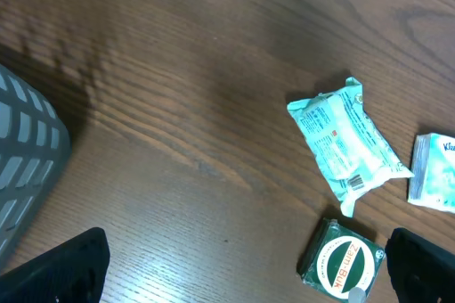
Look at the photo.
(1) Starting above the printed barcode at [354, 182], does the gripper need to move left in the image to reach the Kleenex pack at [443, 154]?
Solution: no
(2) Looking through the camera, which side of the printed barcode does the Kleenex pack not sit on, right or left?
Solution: left
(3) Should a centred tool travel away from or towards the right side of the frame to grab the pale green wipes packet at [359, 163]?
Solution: towards
